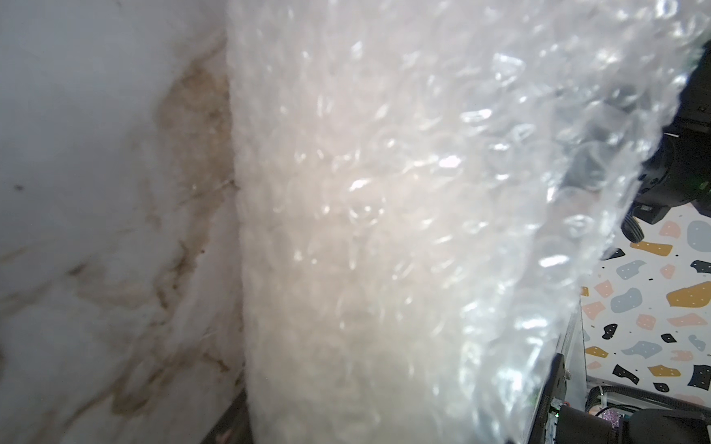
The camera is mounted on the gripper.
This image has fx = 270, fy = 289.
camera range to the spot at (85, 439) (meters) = 0.068
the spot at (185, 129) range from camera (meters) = 0.084
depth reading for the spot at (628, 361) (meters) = 0.575
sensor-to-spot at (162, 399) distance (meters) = 0.079
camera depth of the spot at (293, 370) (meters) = 0.069
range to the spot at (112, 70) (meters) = 0.073
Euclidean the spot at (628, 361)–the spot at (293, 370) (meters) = 0.834
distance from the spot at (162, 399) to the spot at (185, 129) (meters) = 0.075
